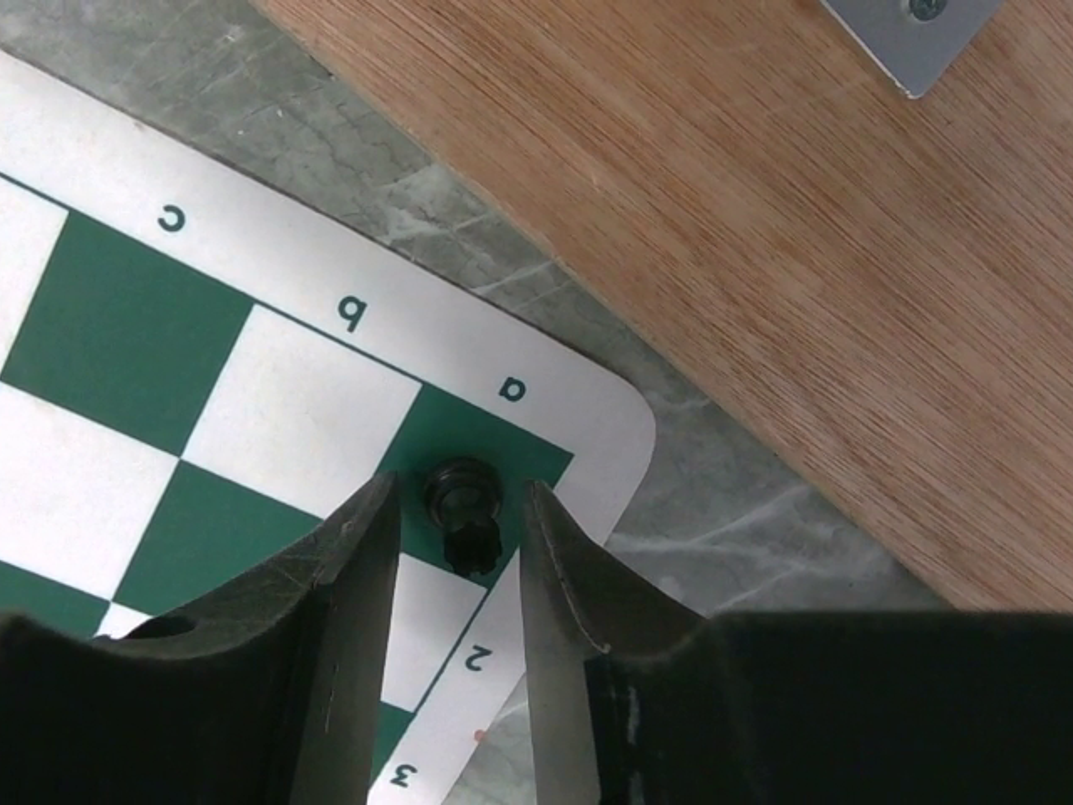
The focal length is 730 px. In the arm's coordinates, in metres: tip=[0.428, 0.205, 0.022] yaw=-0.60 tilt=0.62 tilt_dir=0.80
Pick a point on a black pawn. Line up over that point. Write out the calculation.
Black pawn: pixel (463, 482)
Where the gripper would land: (454, 484)
Error right in the picture: about 0.001 m
Error up in the picture: about 0.000 m
Picture right, in the arm's axes = (cos(yaw), sin(yaw)) = (cos(-0.60), sin(-0.60)) = (0.825, -0.565)
Picture up, in the arm's axes = (-sin(yaw), cos(yaw)) = (0.565, 0.825)
Move = error right * picture right + error up * picture up = 0.001 * (0.825, -0.565) + 0.000 * (0.565, 0.825) = (0.001, -0.001) m
New position = tip + move = (0.428, 0.205) + (0.001, -0.001) = (0.429, 0.204) m
Distance to move = sqrt(0.001^2 + (-0.001)^2) = 0.001 m
Lined up to begin with (within 0.02 m)? 0.001 < 0.02, so yes
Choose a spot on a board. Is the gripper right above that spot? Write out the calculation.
Board: pixel (103, 364)
Where the gripper would land: (454, 484)
Error right in the picture: about -0.069 m
Error up in the picture: about 0.027 m
Picture right, in the arm's axes = (cos(yaw), sin(yaw)) = (cos(-0.60), sin(-0.60)) = (0.825, -0.565)
Picture up, in the arm's axes = (-sin(yaw), cos(yaw)) = (0.565, 0.825)
Move = error right * picture right + error up * picture up = -0.069 * (0.825, -0.565) + 0.027 * (0.565, 0.825) = (-0.042, 0.061) m
New position = tip + move = (0.428, 0.205) + (-0.042, 0.061) = (0.386, 0.266) m
Distance to move = sqrt((-0.042)^2 + 0.061^2) = 0.074 m
Lined up (within 0.02 m)? 0.074 >= 0.02, so no
